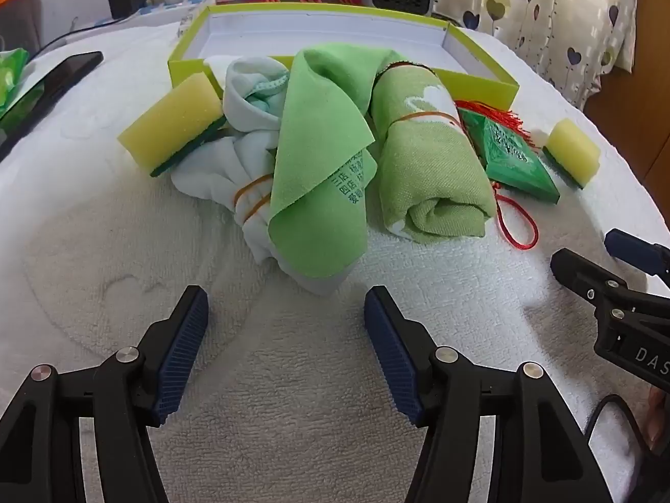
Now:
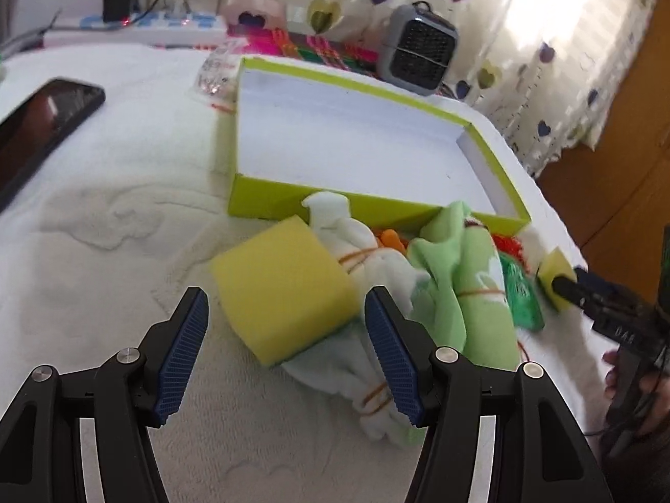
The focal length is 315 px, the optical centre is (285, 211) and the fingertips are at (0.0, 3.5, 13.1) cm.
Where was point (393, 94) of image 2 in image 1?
[359, 9]
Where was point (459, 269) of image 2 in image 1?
[382, 100]
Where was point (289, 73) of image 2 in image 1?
[251, 9]
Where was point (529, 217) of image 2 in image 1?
[517, 86]
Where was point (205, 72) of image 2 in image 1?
[182, 26]
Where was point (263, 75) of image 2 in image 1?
[228, 17]
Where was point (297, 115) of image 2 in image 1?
[260, 39]
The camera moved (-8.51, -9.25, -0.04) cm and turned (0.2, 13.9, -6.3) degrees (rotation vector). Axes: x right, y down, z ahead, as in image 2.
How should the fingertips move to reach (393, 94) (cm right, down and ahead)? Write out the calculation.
In image 1: (359, 9)
Lens distortion: significant, but it mostly cancels in the depth
Without the rotation = (359, 9) rotated by (-0.2, -13.9, 6.3) degrees = (302, 22)
Shift in x = 302 - 393 = -91 px
Pixels from centre = 302 - 285 = 17 px
Depth = (focal length * move right - pixels from centre * move ahead) / shift = (315 * (-8.51) - 17 * (-0.04)) / (-91) = (-2680.65 - (-0.68)) / (-91) = -2679.97 / (-91) = 29.5 cm
Right of the camera: about 11.1 cm
Down from the camera: about -12.0 cm
Offset = (right, down, depth) - fingertips = (11.1, -12.0, 29.5) - (0.0, 3.5, 13.1) = (11.1, -15.5, 16.4) cm
Would the fingertips close on that exact spot? no
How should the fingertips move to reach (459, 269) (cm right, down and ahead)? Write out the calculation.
In image 1: (382, 100)
Lens distortion: too large to triangulate
Depth: about 17.1 cm
Right of the camera: about 10.7 cm
Down from the camera: about 3.5 cm
Offset = (right, down, depth) - fingertips = (10.7, 3.5, 17.1) - (0.0, 3.5, 13.1) = (10.7, 0.0, 4.0) cm
Would the fingertips close on that exact spot? no
